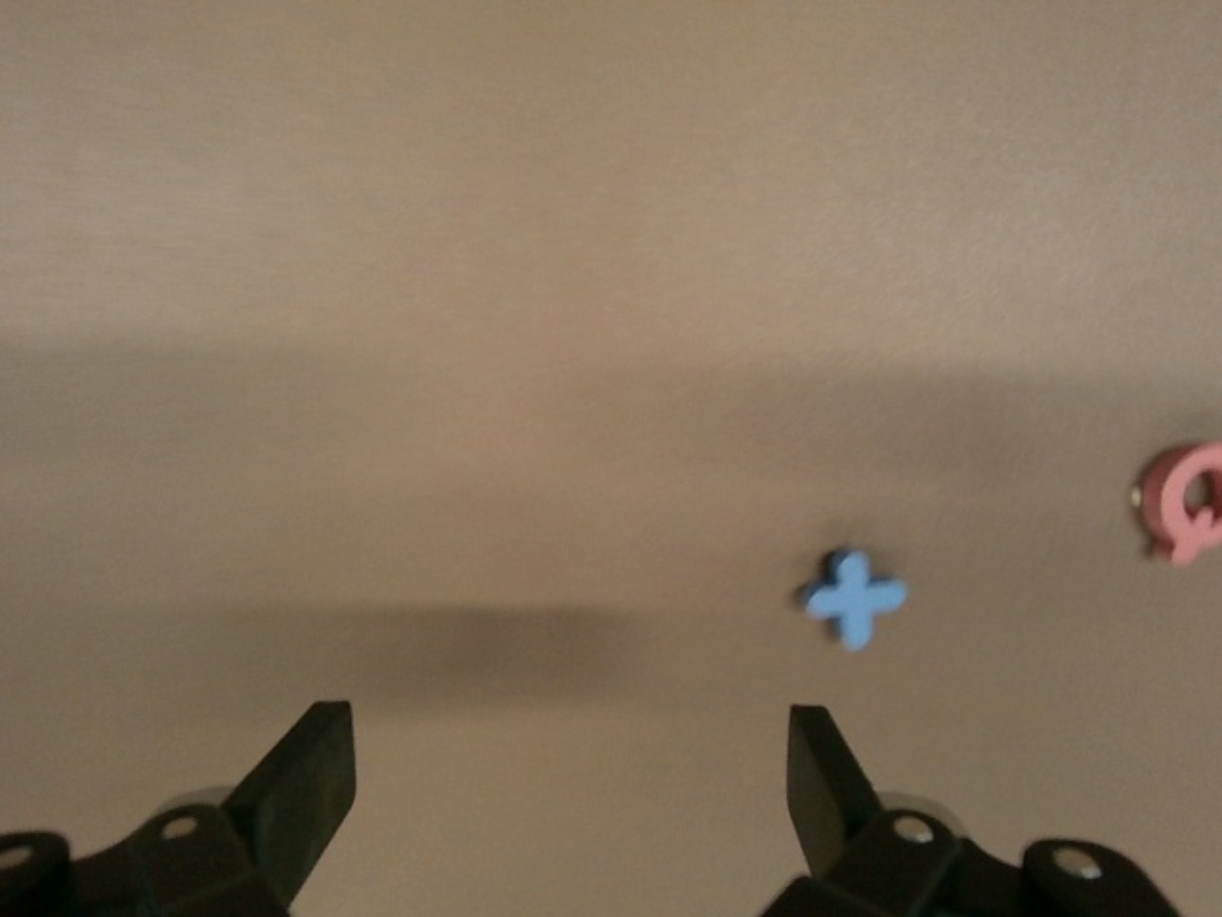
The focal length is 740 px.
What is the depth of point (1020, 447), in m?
0.225
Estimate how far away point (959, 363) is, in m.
0.218
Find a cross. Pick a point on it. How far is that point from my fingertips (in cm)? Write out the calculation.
Where the fingertips would meet: at (570, 746), depth ≈ 16.4 cm
Cross: at (850, 600), depth ≈ 22.1 cm
Ahead = object depth - fingertip depth = 22.1 - 16.4 = 5.7 cm
Right of the fingertips ≈ 8.0 cm
Down from the fingertips ≈ -2.2 cm
Straight-line distance = √(ahead² + right² + down²) = √(5.7² + 8.0² + (-2.2)²) = 10.1 cm
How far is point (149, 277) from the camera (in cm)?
19.3
